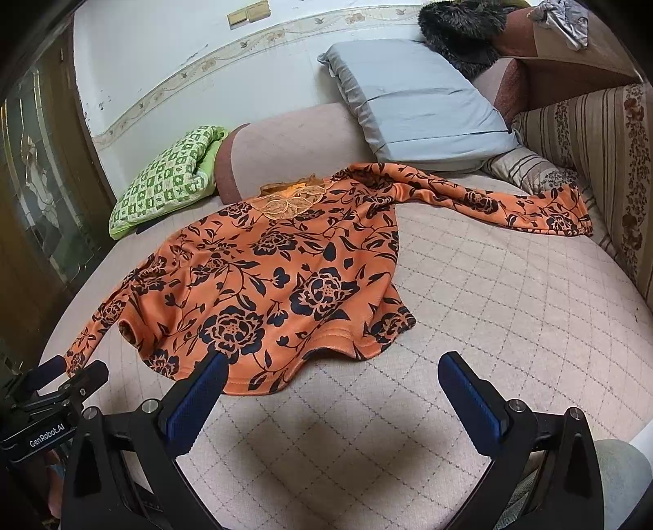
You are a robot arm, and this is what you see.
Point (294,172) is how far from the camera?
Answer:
approximately 64.8 cm
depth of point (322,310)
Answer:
approximately 25.0 cm
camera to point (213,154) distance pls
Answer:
approximately 69.7 cm
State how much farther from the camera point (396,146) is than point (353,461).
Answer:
approximately 30.2 cm
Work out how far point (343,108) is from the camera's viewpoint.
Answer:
approximately 58.6 cm
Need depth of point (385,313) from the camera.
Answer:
approximately 25.1 cm
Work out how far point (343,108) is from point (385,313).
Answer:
approximately 61.6 cm
